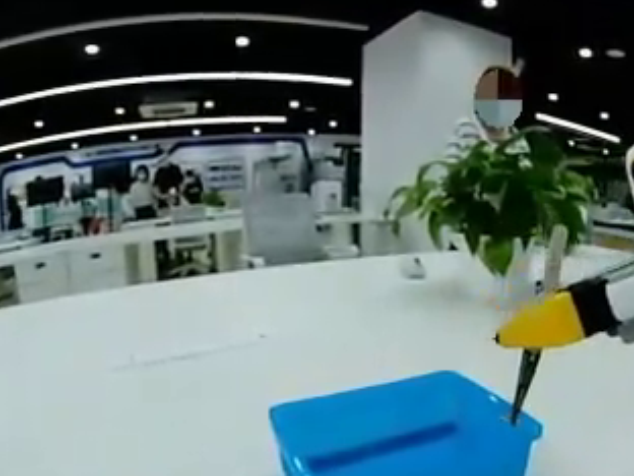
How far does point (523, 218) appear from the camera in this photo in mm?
680

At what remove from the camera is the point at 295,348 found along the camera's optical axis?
1.871 feet

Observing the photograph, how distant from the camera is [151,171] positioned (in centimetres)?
500.5

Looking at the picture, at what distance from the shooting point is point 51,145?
4.757 m

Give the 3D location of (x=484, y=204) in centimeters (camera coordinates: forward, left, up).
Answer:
(71.2, -29.0, 6.5)

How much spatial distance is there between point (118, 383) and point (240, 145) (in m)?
4.886

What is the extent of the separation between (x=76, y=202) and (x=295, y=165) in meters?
2.732

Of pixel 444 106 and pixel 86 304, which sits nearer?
pixel 86 304

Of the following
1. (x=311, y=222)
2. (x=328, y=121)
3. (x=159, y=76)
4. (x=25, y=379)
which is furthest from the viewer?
(x=328, y=121)

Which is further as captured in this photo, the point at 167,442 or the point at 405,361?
the point at 405,361

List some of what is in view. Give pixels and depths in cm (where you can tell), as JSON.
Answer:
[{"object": "blue container", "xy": [407, 466]}, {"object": "table", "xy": [124, 418], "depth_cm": 38.8}]

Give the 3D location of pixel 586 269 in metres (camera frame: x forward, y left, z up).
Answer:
(1.072, -0.779, -0.068)

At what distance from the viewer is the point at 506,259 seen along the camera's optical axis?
0.691 meters

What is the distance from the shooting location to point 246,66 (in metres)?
4.501

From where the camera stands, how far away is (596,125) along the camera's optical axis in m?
4.101

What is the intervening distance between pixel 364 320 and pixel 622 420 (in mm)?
435

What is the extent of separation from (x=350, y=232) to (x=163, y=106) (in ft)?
10.320

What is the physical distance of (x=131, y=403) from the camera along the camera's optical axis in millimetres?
420
